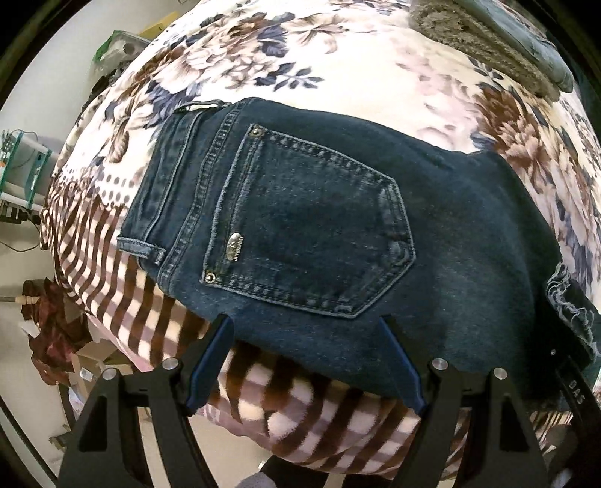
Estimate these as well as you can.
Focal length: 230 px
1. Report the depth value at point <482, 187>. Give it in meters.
approximately 0.148 m
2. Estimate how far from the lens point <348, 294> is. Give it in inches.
approximately 5.7 in
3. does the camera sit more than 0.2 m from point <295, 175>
nope
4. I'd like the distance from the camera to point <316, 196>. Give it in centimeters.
approximately 15.4 cm
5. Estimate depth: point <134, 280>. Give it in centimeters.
approximately 19.8 cm
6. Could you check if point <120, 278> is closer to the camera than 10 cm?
nope
